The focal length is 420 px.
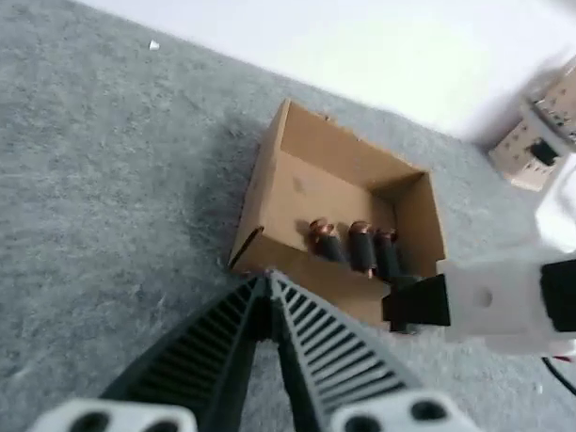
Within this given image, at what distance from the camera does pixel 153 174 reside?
0.303 m

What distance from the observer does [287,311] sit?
108mm

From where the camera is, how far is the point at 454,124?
611 millimetres

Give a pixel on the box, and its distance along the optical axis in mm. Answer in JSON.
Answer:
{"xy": [303, 184], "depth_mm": 373}

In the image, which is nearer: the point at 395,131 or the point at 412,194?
the point at 412,194

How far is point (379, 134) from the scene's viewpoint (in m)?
0.511

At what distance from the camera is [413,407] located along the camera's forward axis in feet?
0.242

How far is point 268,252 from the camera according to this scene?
0.262 metres

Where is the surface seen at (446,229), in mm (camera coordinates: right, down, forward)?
(166, 14, 442)

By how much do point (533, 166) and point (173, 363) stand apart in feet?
2.055

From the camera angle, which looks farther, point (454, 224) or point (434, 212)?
point (454, 224)

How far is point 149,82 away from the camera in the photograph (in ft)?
1.205

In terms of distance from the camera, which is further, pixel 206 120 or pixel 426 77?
pixel 426 77

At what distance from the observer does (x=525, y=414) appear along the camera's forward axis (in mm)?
324

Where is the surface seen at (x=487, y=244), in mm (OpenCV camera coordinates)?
(217, 31, 461)

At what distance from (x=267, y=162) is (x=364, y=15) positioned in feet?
0.828

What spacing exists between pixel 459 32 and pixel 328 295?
380 mm

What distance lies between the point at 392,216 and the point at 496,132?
34.2 cm
